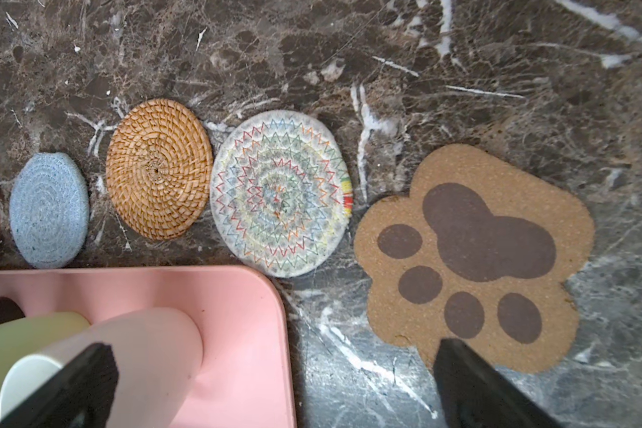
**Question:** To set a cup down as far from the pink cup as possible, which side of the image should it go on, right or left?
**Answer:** right

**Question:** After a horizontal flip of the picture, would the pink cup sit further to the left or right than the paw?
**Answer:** right

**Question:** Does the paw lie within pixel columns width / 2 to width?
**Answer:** yes

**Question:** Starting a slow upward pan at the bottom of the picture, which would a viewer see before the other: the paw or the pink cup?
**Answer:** the pink cup

